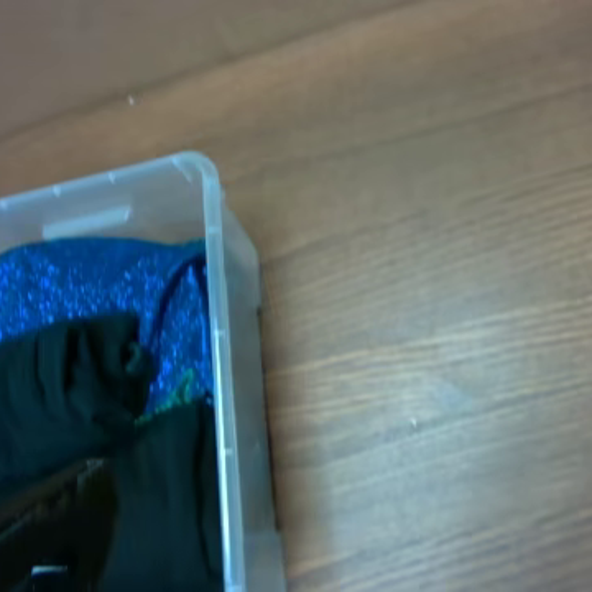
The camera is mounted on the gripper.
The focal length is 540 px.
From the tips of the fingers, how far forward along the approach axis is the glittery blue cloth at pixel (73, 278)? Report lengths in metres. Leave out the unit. 0.319
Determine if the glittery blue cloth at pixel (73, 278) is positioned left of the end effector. yes
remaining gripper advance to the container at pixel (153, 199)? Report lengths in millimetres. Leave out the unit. 380
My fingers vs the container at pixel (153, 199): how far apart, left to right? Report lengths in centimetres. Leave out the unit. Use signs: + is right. -18.3
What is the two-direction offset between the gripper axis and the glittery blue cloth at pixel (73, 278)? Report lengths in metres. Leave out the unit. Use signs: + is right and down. -0.234, 0.095
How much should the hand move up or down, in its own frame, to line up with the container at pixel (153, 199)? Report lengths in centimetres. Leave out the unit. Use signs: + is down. 4.6
